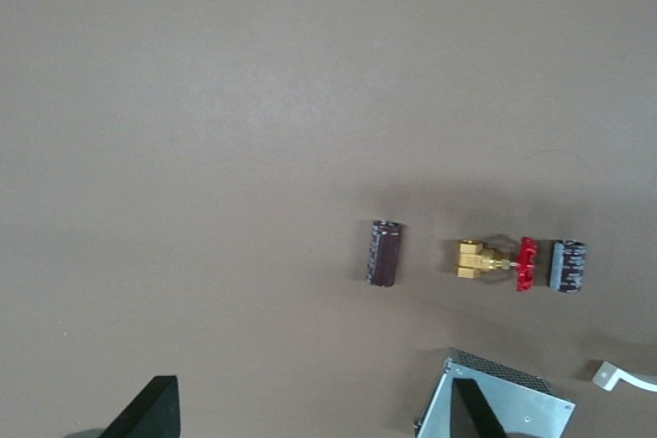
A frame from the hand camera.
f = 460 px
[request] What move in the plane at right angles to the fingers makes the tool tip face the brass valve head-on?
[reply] right: 13.8cm, up: 0.7cm
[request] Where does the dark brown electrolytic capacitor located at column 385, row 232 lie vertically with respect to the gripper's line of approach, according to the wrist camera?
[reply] up: 3.3cm
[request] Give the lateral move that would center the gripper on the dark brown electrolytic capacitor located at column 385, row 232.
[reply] right: 5.1cm
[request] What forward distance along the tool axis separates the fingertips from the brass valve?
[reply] 28.4cm
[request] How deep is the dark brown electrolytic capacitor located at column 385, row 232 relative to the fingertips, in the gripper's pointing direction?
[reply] 28.9cm
